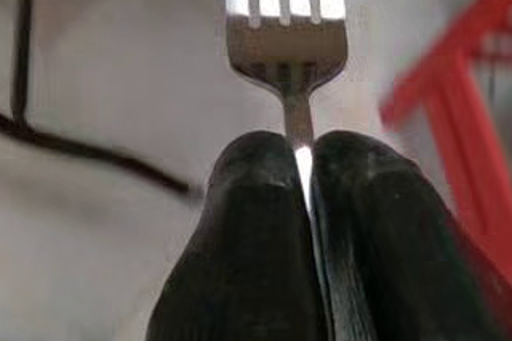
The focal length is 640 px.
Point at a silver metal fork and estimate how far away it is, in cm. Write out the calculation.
Location: (287, 48)
Opposite edges: (227, 39), (345, 35)
Apparent size = sqrt((345 - 227)^2 + (39 - 35)^2) = 118 px
Actual size ≈ 2.2 cm
Distance = focal length * actual size / apparent size = 640 * 2.2 / 118 = 11.9 cm
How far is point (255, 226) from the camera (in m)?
0.067
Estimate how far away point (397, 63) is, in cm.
94.5
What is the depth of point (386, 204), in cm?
7.0
